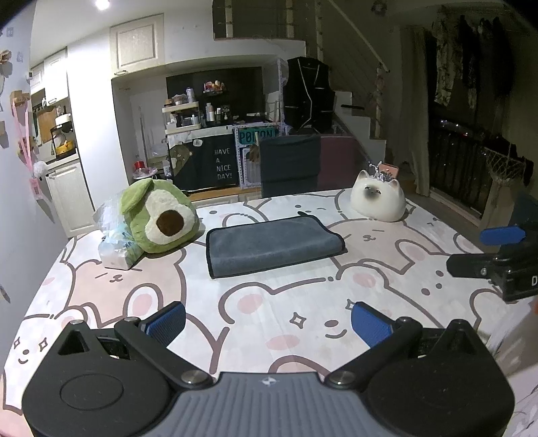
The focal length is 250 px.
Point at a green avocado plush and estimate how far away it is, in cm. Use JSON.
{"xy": [157, 215], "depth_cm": 55.5}
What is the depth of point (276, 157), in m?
1.36
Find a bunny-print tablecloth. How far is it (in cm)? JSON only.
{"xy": [235, 302], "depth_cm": 44.6}
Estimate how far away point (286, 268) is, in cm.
52.3
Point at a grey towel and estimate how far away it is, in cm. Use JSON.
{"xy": [273, 244], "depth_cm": 58.2}
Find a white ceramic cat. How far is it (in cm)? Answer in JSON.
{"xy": [378, 201], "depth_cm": 65.1}
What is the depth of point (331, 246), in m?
0.54
